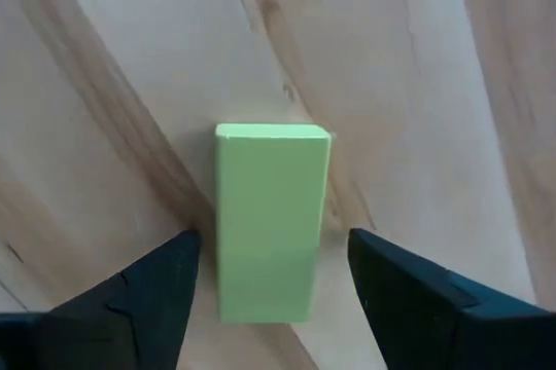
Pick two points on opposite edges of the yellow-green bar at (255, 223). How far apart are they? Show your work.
Real span ≈ 2.9 cm
Edges: (216, 223), (321, 223)
Span in the image = 321 - 216 = 105 px
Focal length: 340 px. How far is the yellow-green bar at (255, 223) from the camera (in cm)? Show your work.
Depth = focal length * real span / span in the image = 340 * 2.9 / 105 = 9.4 cm
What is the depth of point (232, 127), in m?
0.090
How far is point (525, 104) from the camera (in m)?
0.096
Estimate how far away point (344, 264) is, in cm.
11.5
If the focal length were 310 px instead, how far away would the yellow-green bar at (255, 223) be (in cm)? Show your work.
Depth = focal length * real span / span in the image = 310 * 2.9 / 105 = 8.6 cm
